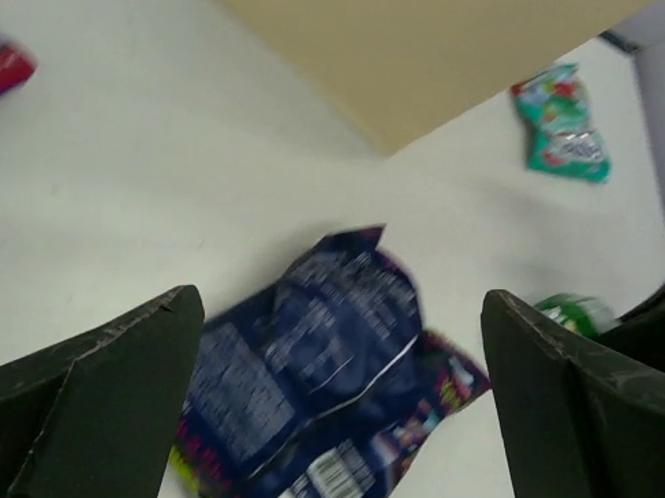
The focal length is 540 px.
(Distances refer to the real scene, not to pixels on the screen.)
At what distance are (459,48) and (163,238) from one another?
23.7 cm

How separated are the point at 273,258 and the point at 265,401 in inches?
5.00

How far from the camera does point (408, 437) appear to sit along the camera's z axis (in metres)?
0.338

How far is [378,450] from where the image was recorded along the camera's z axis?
0.331 meters

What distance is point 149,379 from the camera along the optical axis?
0.380 feet

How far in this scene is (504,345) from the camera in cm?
12.4

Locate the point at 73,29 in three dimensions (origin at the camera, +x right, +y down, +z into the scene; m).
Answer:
(-0.174, -0.148, 0.363)

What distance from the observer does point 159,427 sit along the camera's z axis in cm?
12.2

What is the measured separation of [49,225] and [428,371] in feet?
0.821

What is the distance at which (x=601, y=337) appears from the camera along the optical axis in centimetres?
47.2

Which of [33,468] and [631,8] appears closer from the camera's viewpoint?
[33,468]

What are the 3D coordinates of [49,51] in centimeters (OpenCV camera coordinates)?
(-18.3, -12.9, 35.2)

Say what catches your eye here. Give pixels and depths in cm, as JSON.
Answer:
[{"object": "teal-white packet", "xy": [563, 133], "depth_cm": 60.8}]

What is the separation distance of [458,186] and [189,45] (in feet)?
0.911

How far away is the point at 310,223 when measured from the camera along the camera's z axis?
1.393 ft

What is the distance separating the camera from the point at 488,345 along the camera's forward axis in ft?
0.460

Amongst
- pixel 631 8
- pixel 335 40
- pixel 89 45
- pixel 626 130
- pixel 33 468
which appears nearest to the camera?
pixel 33 468

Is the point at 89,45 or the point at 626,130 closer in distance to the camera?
the point at 89,45
